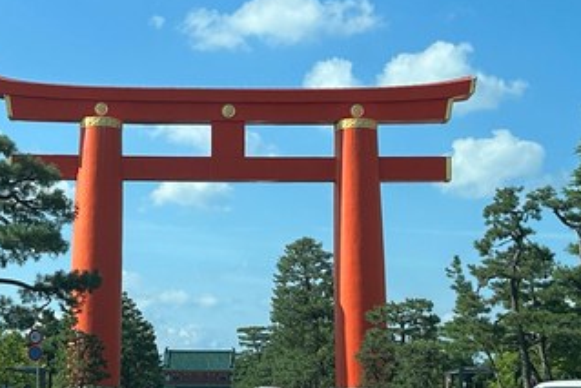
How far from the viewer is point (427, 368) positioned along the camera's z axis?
178 ft

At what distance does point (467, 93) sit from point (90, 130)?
15335mm

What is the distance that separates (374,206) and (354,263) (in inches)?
99.9

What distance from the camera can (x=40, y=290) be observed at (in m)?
44.3

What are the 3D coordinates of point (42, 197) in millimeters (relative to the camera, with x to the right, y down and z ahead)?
(-9093, 152, 43341)

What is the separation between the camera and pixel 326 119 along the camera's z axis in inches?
1924

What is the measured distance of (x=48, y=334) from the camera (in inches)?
2151

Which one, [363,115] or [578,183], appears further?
[578,183]

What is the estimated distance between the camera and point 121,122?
48.1 meters

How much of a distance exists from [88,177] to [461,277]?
50.9ft

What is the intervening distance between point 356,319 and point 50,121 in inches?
590

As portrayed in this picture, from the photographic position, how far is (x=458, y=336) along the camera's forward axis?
4875 centimetres

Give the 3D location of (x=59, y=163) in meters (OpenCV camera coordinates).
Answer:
(-9.56, -1.26, 48.76)

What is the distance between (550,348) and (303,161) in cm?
1276

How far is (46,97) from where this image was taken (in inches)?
1861

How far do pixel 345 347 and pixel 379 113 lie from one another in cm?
990

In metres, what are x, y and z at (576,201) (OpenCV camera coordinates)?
(12.24, 0.25, 53.02)

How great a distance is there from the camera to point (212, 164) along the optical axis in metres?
48.0

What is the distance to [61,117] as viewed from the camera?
47.8m
